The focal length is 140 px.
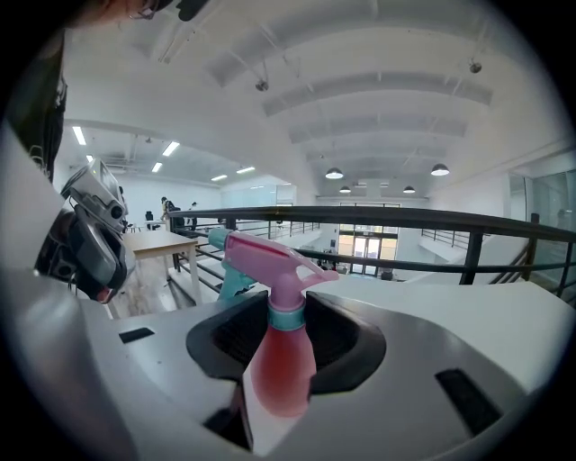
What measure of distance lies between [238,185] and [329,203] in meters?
4.925

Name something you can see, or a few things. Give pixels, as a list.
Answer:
- spray bottle (282, 361)

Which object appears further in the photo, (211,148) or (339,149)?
(339,149)

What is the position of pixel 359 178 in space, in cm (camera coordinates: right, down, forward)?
(346.3, -243.3, 597.6)

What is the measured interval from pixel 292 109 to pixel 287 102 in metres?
0.377

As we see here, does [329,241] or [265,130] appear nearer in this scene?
[265,130]

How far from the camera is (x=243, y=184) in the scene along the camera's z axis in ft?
21.454

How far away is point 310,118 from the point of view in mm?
3353

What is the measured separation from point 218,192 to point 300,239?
17.425 ft

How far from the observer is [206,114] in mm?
2059

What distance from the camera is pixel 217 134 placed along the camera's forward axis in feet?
8.114

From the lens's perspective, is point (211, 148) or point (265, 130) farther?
point (265, 130)

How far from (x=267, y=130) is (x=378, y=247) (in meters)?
7.176

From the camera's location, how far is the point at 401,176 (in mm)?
5241

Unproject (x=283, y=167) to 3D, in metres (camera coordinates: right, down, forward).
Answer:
(-0.166, -2.239, 4.687)

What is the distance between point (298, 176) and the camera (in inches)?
216.95

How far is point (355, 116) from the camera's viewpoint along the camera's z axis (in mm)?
2999

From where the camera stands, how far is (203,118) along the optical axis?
206.1cm
